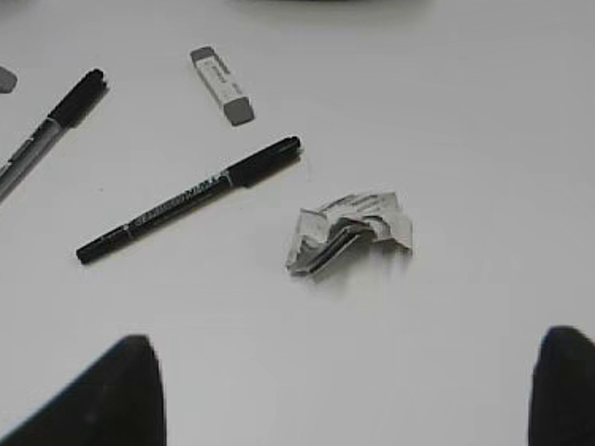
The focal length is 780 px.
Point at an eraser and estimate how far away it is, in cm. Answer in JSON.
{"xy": [210, 67], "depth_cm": 49.0}
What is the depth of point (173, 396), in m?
0.364
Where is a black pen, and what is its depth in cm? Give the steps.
Pixel: (256, 167)
Opposite edges: (79, 260), (300, 145)
Apparent size = √((300 - 79)² + (260 - 145)²) = 249 px
True size ≈ 13.7 cm
Depth = focal length × true size / apparent size = 780 × 13.7 / 249 = 42.9 cm
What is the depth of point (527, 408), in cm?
36.5
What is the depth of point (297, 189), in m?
0.444
